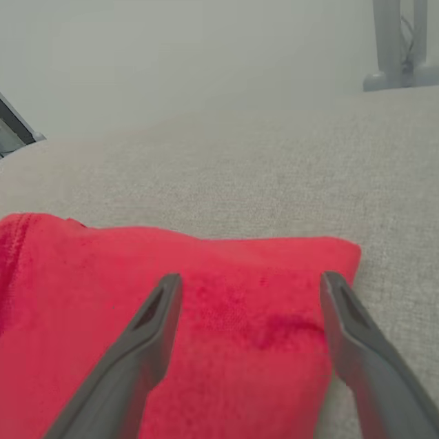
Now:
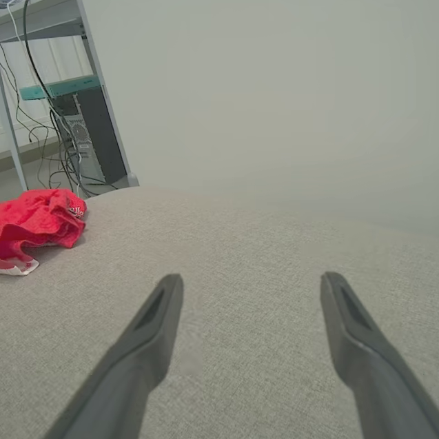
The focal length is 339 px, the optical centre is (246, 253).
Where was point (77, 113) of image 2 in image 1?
out of view
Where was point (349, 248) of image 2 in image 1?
[199, 146]
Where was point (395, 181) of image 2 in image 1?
[286, 45]
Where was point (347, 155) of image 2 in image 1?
[228, 32]
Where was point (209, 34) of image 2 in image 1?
out of view
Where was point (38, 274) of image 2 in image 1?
out of view
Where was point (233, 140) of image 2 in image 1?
[112, 58]
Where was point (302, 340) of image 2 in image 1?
hidden
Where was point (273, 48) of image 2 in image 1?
out of view
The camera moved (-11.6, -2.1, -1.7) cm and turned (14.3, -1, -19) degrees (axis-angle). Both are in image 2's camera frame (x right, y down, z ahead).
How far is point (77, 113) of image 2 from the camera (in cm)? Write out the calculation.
Match in image 1: out of view, so can't triangulate
Estimated depth ≈ 152.1 cm
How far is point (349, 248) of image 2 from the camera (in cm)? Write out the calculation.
Match in image 1: (199, 146)
Lens distortion: small
Corrected for the turn = (199, 146) rotated by (-14.3, 1, 19) degrees = (229, 225)
Parallax in x = 229 - 349 = -120 px
Pixels from centre = 229 - 246 = -17 px
Depth = (focal length · move right - pixels from centre · move ahead) / parallax = (339 · (-11.6) - (-17) · (-1.7)) / (-120) = (-3932.4 - 28.9) / (-120) = -3961.3 / (-120) = 33.0 cm
